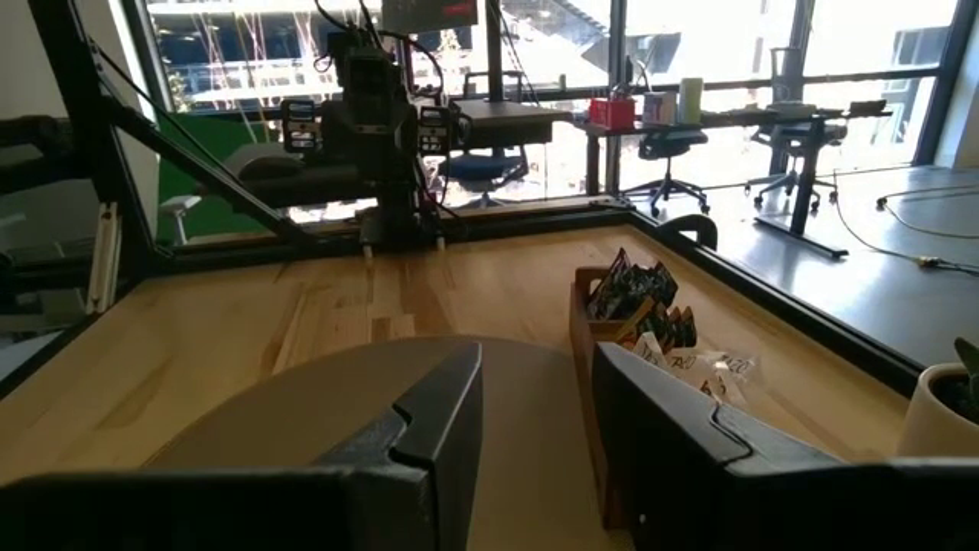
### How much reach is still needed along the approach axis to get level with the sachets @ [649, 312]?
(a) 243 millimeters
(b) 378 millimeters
(a)

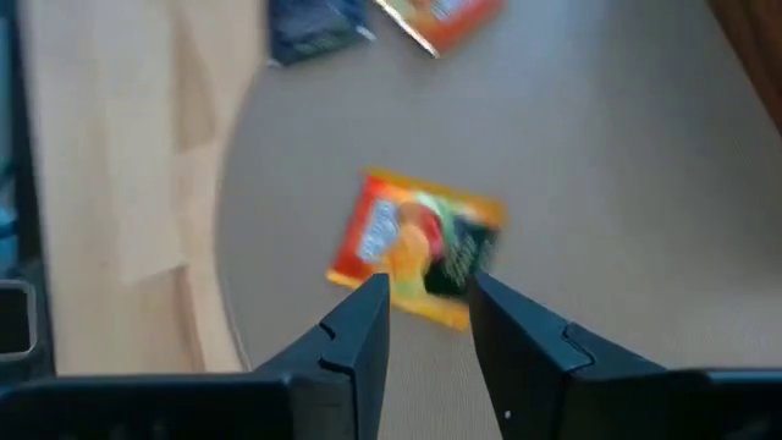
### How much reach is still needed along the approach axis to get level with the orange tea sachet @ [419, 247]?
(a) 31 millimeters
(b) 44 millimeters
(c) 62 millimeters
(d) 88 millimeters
(d)

